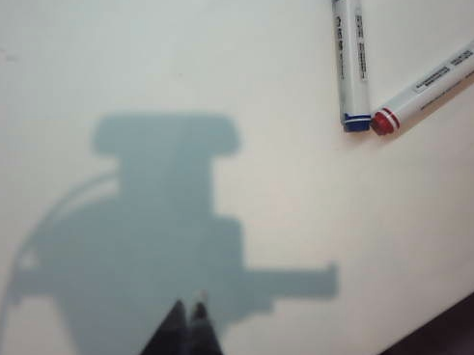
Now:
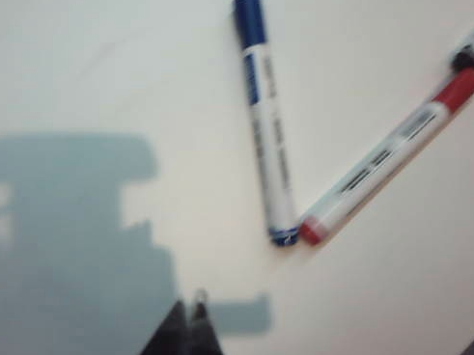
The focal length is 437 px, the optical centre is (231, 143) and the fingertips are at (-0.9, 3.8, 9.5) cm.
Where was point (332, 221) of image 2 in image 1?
[405, 114]
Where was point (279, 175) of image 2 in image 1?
[357, 66]
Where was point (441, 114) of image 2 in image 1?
out of view
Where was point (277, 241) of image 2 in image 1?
[351, 127]
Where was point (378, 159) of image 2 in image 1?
[459, 59]
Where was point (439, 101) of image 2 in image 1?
out of view
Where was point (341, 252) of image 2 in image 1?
[416, 144]
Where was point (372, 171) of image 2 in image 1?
[450, 70]
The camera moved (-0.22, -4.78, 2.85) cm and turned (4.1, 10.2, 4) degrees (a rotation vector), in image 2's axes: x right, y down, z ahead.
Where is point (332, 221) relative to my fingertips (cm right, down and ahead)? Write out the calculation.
Same point in image 1: (405, 114)
Lens distortion: small
Corrected for the turn = (405, 114) rotated by (-4.1, -10.2, -4) degrees = (318, 137)
Disparity in y = 137 − 221 = -84 px
Pixels from centre = 137 − 143 = -6 px
Depth = (focal length × move down − pixels from centre × move ahead) / disparity = (437 × (-4.78) − (-6) × 2.85) / (-84) = (-2088.86 − (-17.1)) / (-84) = -2071.76 / (-84) = 24.7 cm
Right of the camera = (x − centre x) × depth / focal length = (332 − 231) × 24.7 / 437 = 5.7 cm
Down from the camera = (y − centre y) × depth / focal length = (221 − 143) × 24.7 / 437 = 4.4 cm
From the fingertips = (right, down, depth) − fingertips = (5.7, 4.4, 24.7) − (-0.9, 3.8, 9.5) = (6.6, 0.6, 15.2) cm
Between the fingers? no
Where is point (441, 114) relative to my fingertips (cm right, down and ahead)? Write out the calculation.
Same point in image 1: out of view, so can't triangulate
Depth by eye ≈ 26.3 cm
Right of the camera = (x − centre x) × depth / focal length = (441 − 231) × 26.3 / 437 = 12.6 cm
Down from the camera = (y − centre y) × depth / focal length = (114 − 143) × 26.3 / 437 = -1.7 cm
From the fingertips = (right, down, depth) − fingertips = (12.6, -1.7, 26.3) − (-0.9, 3.8, 9.5) = (13.5, -5.5, 16.8) cm
Between the fingers? no
